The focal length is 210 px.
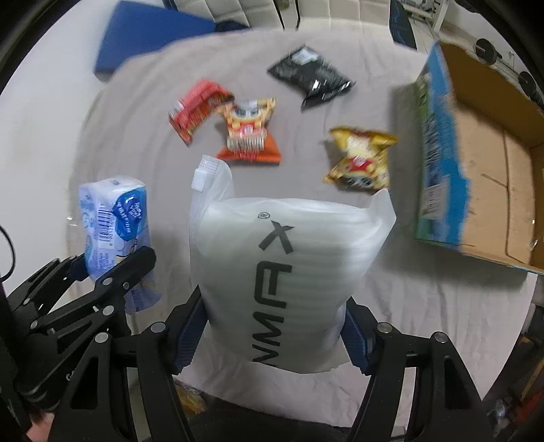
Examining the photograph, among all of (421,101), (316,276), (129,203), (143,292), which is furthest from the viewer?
(421,101)

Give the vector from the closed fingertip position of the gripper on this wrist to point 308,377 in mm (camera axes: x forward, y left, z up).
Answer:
(113, -52, -175)

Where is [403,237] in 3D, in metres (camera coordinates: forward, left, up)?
(0.221, -0.161, -0.009)

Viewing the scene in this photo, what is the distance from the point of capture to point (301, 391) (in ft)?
0.80

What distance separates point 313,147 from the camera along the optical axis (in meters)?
0.25

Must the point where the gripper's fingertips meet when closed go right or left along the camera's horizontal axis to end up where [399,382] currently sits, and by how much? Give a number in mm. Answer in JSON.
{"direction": "right", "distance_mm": 38}

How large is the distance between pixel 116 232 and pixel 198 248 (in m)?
0.07

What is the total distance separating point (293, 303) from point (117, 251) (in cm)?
11.6

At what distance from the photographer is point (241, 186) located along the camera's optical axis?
0.27 metres

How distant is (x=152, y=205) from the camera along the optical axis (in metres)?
0.30

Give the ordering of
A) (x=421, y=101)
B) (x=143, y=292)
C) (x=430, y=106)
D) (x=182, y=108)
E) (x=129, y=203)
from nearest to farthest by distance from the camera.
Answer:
1. (x=129, y=203)
2. (x=143, y=292)
3. (x=430, y=106)
4. (x=421, y=101)
5. (x=182, y=108)

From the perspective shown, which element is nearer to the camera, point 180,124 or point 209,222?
point 209,222

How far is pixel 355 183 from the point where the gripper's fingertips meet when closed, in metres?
0.17

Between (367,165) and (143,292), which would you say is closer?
(143,292)

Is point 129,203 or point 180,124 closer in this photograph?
point 129,203

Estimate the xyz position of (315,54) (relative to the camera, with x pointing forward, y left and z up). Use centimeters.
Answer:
(24.0, -6.9, 27.7)

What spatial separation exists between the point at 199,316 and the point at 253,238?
4.8cm

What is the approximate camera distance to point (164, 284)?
294mm

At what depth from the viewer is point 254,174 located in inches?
10.39

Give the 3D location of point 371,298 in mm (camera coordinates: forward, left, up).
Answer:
(228, -123, -85)

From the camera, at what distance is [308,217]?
0.08 meters

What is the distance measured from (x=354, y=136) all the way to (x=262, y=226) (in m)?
0.20

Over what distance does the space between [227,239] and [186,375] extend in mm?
360

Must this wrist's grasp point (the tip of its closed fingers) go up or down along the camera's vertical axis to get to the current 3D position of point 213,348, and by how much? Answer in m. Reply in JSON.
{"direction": "down", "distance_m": 0.145}

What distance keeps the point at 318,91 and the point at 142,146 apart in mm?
311

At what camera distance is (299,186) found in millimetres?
251

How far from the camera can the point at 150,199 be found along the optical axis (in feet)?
0.99
